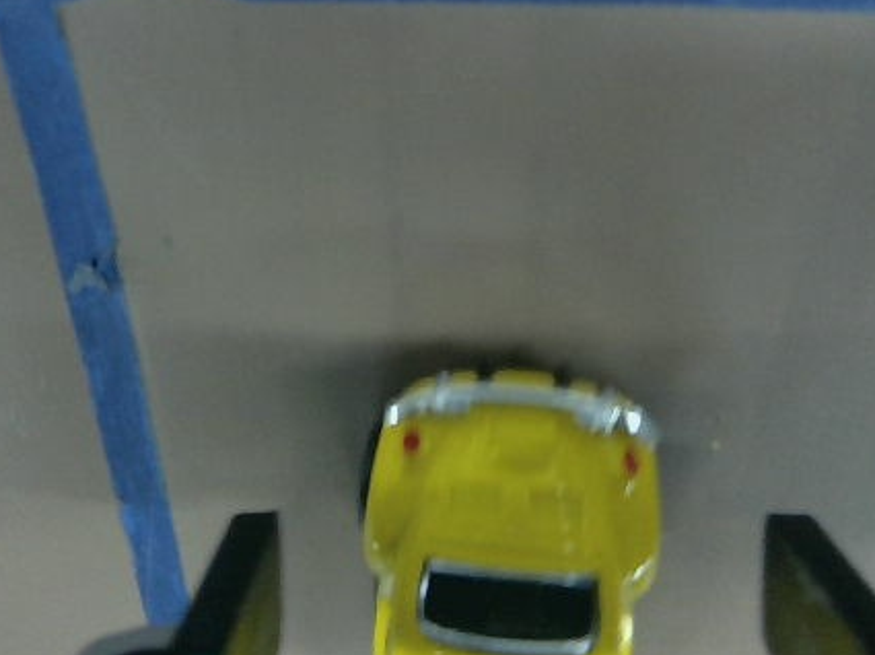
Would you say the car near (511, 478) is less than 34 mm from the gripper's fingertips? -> Yes
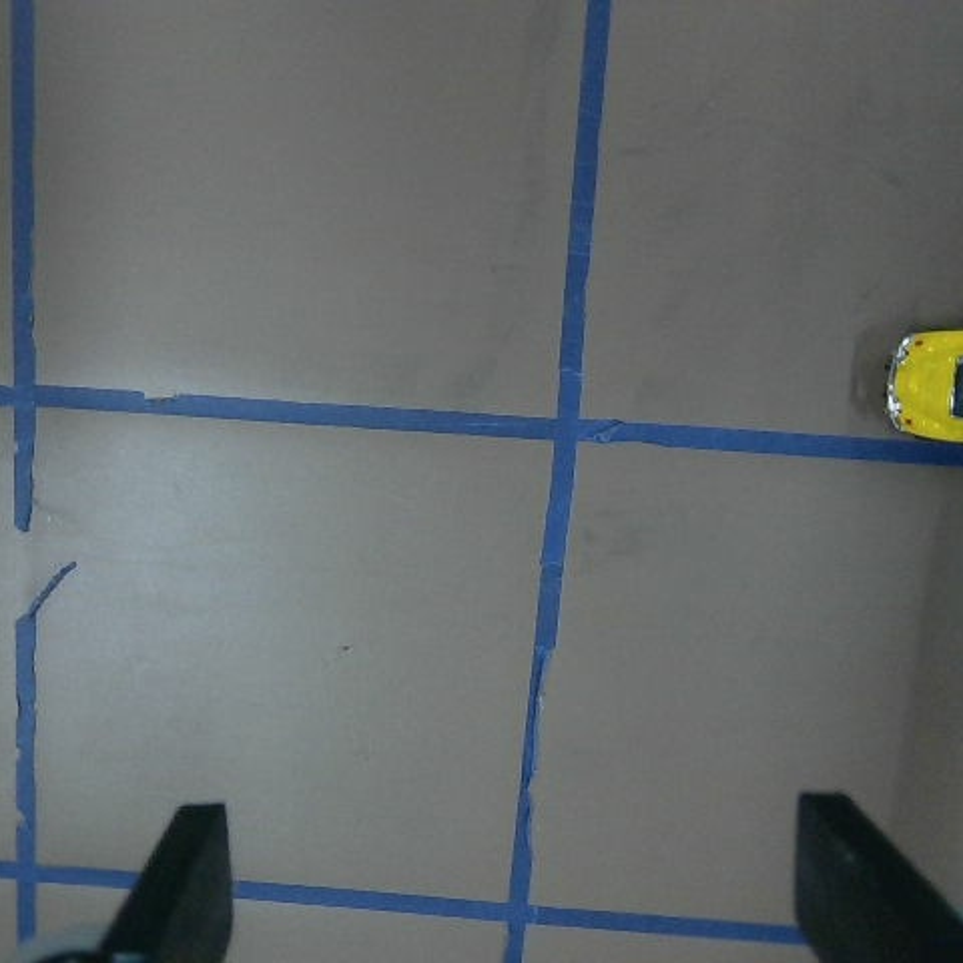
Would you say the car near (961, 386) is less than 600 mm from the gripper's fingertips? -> Yes
